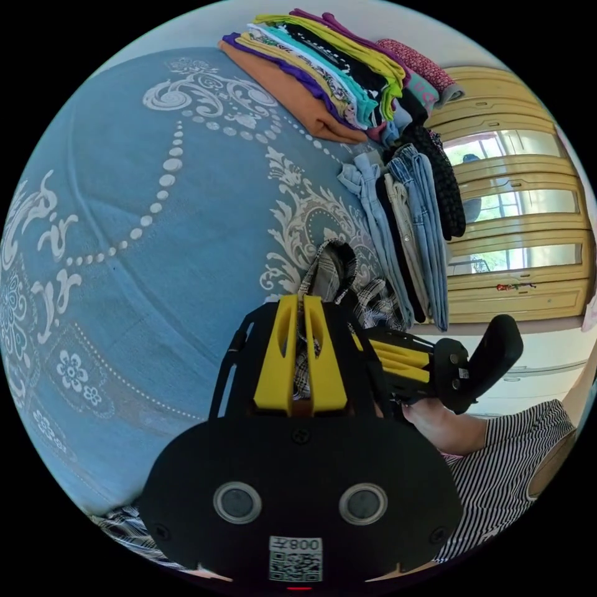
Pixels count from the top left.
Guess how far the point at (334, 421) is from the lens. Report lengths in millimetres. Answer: Somewhere near 51 mm.
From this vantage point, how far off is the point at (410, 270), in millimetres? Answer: I'd estimate 417 mm.
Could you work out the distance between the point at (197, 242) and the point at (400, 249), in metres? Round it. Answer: Around 0.46 m.
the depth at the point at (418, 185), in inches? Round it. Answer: Estimated at 11 in.
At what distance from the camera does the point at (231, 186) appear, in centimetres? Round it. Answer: Maybe 20 cm.
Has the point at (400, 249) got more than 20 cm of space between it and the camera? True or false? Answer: true
